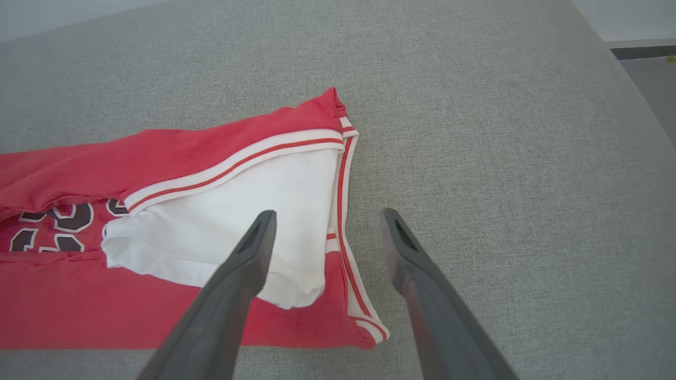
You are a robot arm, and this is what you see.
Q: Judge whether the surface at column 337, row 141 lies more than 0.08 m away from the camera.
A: yes
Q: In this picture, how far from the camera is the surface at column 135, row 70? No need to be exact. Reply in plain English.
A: Relative to the camera, the surface at column 135, row 70 sits at a depth of 0.27 m.
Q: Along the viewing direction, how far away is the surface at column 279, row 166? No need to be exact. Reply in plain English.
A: The surface at column 279, row 166 lies at roughly 0.19 m from the camera.
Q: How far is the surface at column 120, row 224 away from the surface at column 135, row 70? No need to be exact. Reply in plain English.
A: The Euclidean distance from the surface at column 120, row 224 to the surface at column 135, row 70 measures 0.19 m.
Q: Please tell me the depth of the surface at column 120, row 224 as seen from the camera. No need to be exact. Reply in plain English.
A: The depth of the surface at column 120, row 224 is 0.17 m.
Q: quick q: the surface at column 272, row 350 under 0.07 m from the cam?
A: no
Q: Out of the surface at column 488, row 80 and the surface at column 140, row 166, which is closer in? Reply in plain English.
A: The surface at column 488, row 80 and the surface at column 140, row 166 differ in depth, and the closer of them is the surface at column 140, row 166.
